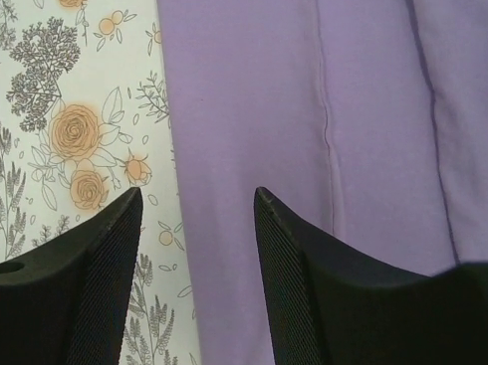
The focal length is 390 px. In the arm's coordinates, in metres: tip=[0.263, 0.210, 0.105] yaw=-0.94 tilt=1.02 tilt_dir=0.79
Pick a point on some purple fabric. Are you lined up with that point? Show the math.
Purple fabric: at (312, 92)
Spot straight below the gripper: (237, 196)
Offset right in the picture ≈ 0.046 m
Offset up in the picture ≈ 0.061 m
Picture right, in the arm's axes = (cos(yaw), sin(yaw)) = (cos(-0.94), sin(-0.94)) = (0.590, -0.808)
Picture up, in the arm's axes = (-sin(yaw), cos(yaw)) = (0.808, 0.590)
Move = offset right × picture right + offset up × picture up = 0.046 × (0.590, -0.808) + 0.061 × (0.808, 0.590) = (0.076, -0.001) m
Goal = tip + move = (0.263, 0.210) + (0.076, -0.001) = (0.339, 0.209) m
Length of the move = √(0.076² + (-0.001)²) = 0.076 m
Lined up (within 0.02 m)? 0.076 ≥ 0.02, so no
